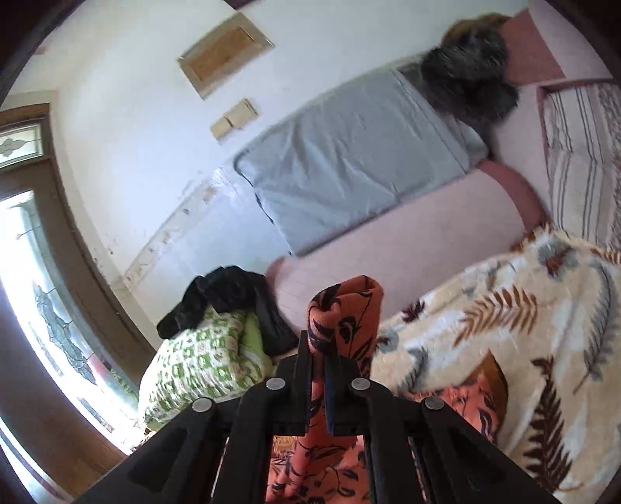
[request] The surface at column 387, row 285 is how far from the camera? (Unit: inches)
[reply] 19.2 inches
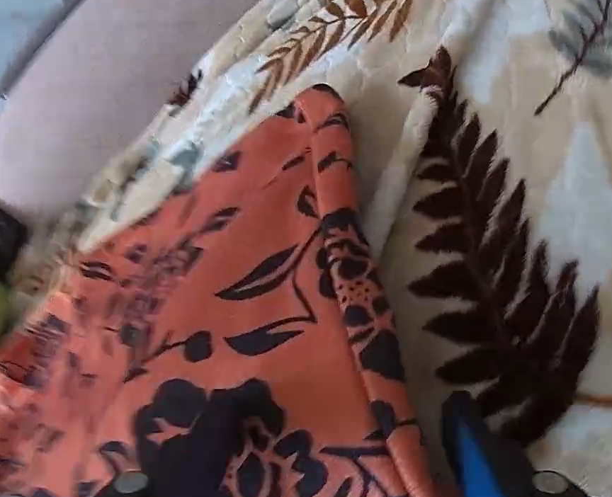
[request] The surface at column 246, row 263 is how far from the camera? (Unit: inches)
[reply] 6.7 inches
